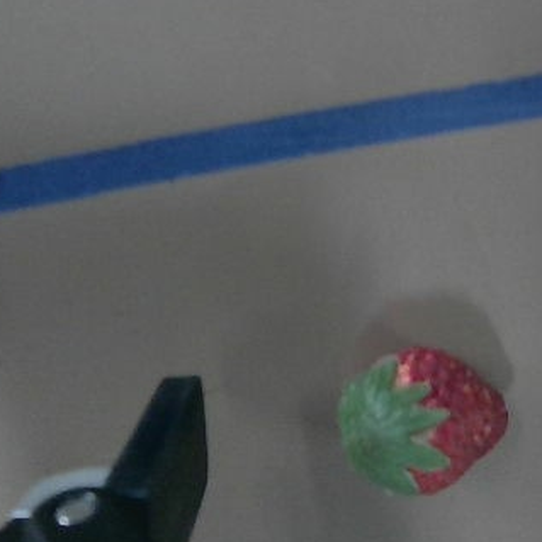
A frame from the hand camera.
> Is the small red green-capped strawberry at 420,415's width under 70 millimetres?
Yes.
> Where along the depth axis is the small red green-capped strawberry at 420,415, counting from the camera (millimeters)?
176
